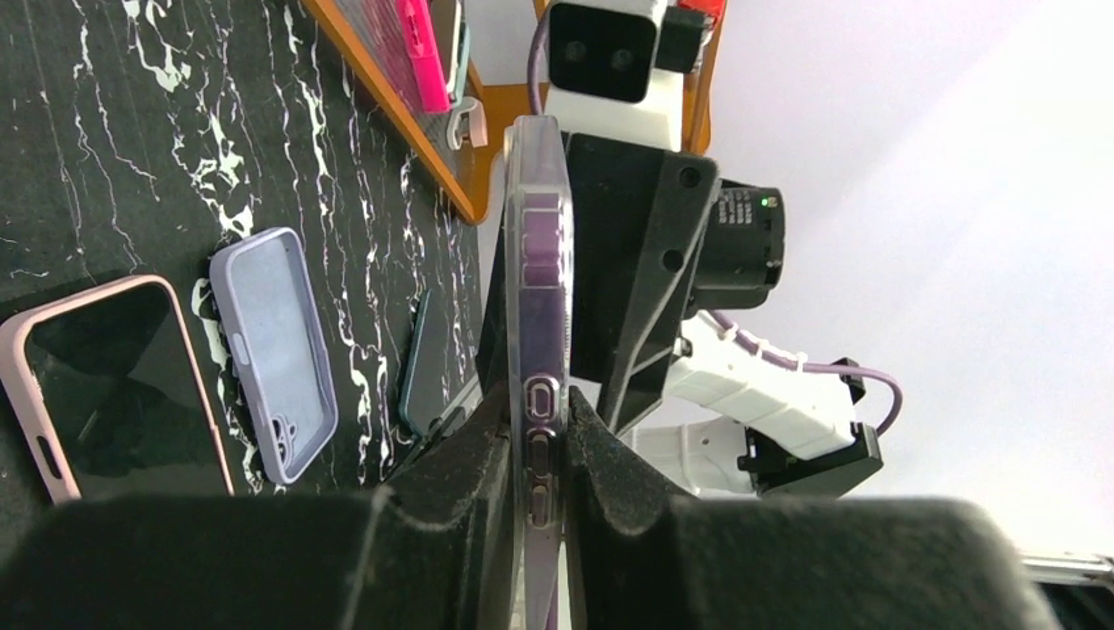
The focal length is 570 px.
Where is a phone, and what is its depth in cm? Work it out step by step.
Position in the image: (539, 193)
Edges: (509, 372), (568, 372)
Size in pixels = 568 - 509 = 59 px
Physical size: about 1.0 cm
Depth = focal length * physical size / size in pixels = 570 * 1.0 / 59 = 9.7 cm
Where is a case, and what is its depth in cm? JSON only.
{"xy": [256, 269], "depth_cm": 33.2}
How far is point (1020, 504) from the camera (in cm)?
82.1
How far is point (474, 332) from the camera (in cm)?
80.6
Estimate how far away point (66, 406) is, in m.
0.213
